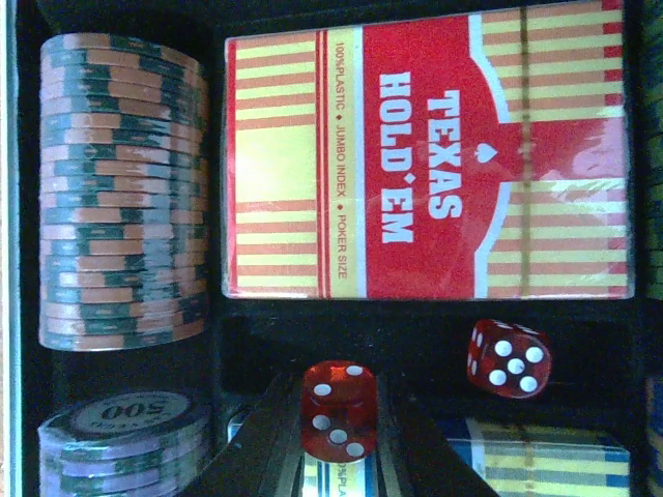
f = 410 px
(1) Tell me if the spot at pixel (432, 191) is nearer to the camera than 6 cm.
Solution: No
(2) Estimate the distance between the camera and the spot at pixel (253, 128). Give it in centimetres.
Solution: 10.0 cm
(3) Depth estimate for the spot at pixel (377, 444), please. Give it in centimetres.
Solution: 8.3 cm
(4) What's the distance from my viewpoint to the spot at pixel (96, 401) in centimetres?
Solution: 11.0 cm
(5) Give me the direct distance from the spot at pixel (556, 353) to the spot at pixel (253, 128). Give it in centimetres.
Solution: 9.4 cm
